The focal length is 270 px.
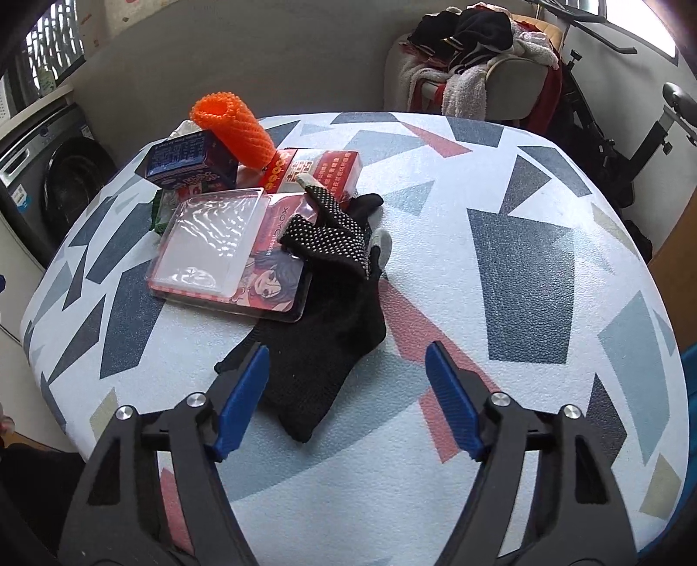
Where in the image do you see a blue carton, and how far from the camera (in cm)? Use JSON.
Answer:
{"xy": [191, 160], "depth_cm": 20.7}

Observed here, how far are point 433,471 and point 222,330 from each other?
161 mm

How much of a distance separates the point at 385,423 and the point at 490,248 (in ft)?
0.50

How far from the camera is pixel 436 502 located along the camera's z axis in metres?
0.10

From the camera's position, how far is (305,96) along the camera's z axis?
3.067 feet

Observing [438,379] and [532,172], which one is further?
[532,172]

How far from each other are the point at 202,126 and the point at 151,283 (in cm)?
16.0

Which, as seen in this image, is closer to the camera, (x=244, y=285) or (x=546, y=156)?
(x=244, y=285)

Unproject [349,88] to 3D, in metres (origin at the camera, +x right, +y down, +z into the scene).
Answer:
(0.006, -0.845, 0.947)

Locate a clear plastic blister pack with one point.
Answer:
[218,247]

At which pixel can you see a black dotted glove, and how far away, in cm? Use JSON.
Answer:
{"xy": [330, 313], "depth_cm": 15.3}

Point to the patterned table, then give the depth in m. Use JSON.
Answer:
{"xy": [523, 261], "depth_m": 0.181}

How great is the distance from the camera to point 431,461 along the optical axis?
11.3 centimetres

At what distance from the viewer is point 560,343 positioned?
138 mm

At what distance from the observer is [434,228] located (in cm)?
21.0

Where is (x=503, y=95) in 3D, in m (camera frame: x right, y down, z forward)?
(0.472, -0.566, 0.563)

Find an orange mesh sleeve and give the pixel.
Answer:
(237, 130)

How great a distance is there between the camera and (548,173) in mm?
256

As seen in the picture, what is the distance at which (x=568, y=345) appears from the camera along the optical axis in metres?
0.14

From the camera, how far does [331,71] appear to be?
34.13 inches

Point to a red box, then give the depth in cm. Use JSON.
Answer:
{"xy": [322, 167], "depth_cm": 21.7}

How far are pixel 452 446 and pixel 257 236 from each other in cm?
19.1

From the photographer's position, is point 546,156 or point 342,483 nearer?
point 342,483
